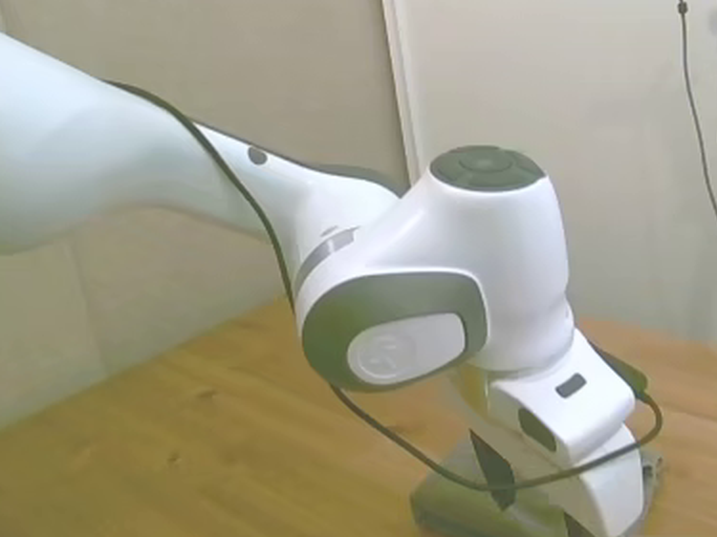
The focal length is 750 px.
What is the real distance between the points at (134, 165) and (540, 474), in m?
0.346
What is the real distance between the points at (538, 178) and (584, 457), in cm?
17.9
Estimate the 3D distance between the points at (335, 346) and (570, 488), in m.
0.201
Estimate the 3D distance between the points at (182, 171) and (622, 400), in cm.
31.5
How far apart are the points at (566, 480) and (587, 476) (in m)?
0.044
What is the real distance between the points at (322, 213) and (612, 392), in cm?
22.4
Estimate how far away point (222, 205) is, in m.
0.501
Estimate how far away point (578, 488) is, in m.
0.501
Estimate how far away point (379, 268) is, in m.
0.435
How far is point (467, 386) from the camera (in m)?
0.514
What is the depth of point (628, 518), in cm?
49.3
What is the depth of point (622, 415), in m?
0.478
